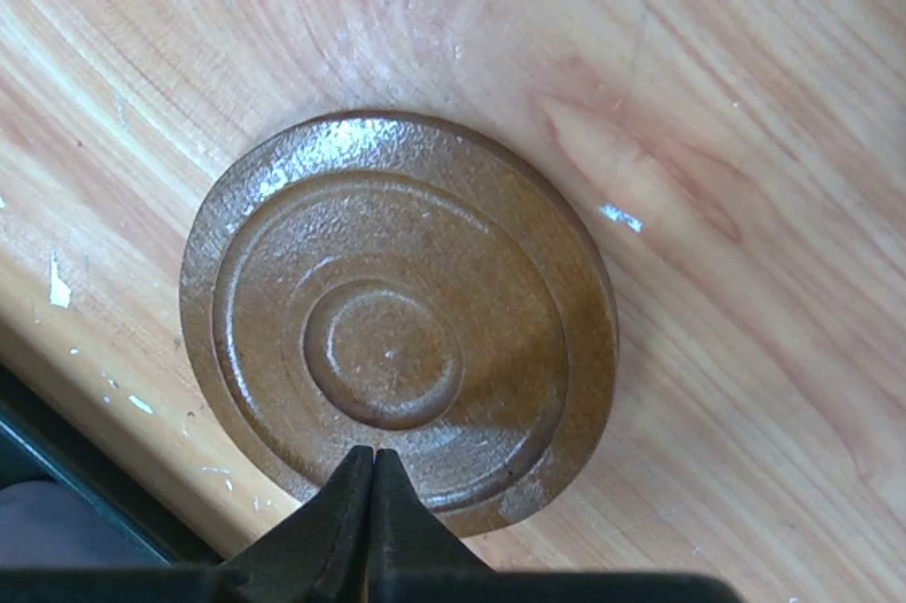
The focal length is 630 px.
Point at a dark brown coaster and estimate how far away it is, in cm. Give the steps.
Location: (393, 288)
Opposite edges: (183, 266), (615, 364)
Apparent span = √((615 − 183)² + (364 − 266)²) = 443 px
Real span ≈ 10.6 cm
Distance from the camera = focal length × real span ÷ apparent span = 630 × 10.6 ÷ 443 = 15.1 cm
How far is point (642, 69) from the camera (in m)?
0.115
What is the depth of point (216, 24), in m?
0.136
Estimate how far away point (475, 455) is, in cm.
15.6
